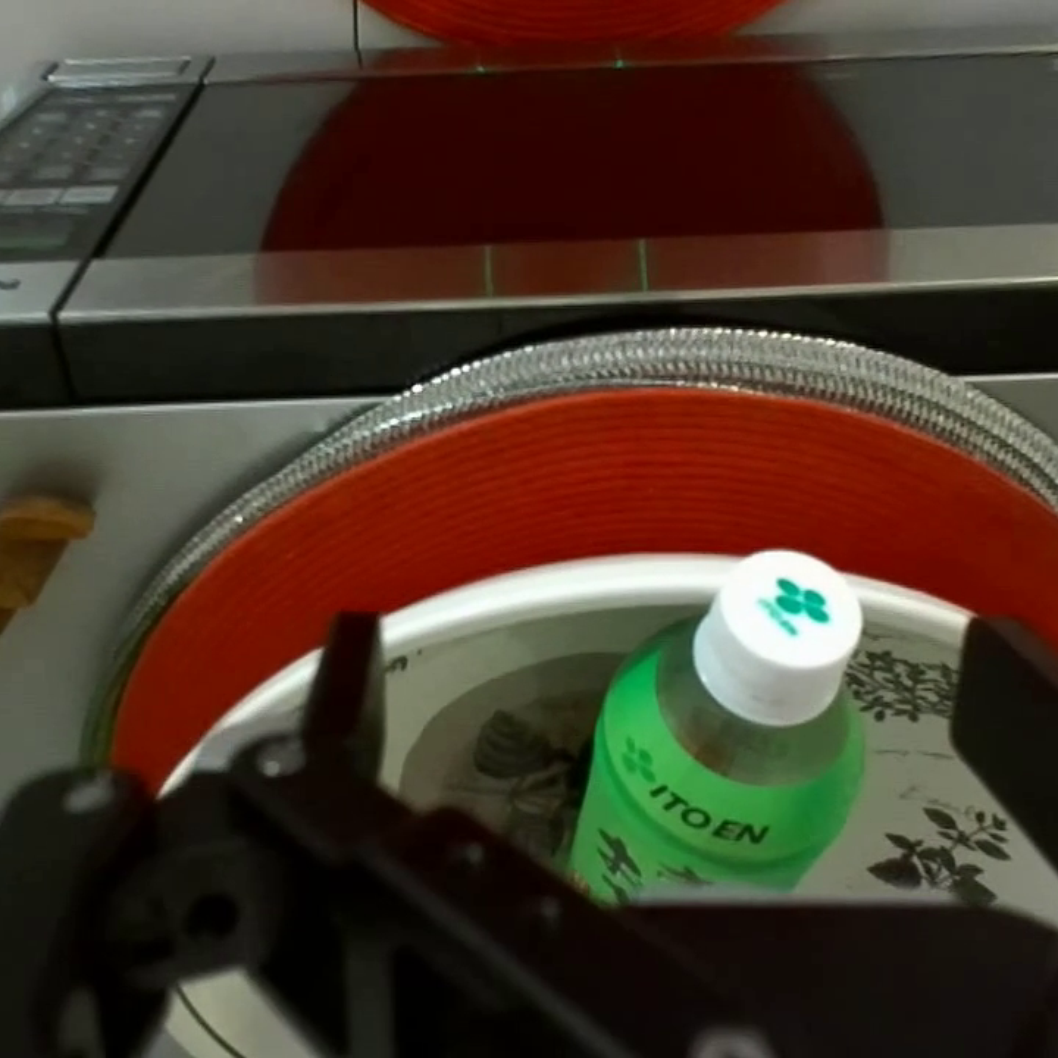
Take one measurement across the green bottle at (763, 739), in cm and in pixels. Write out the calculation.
True span ≈ 6.2 cm
Edge pixels: (603, 706), (863, 761)
Span in pixels = √((863 − 603)² + (761 − 706)²) = 266 px
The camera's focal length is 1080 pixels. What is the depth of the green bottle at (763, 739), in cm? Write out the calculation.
Distance from the camera = focal length × true span ÷ span in pixels = 1080 × 6.2 ÷ 266 = 25.2 cm
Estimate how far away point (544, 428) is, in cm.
30.3
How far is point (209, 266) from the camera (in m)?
0.326
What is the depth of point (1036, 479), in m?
0.327
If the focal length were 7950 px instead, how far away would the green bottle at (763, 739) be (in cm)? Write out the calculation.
Distance from the camera = focal length × true span ÷ span in pixels = 7950 × 6.2 ÷ 266 = 185.3 cm
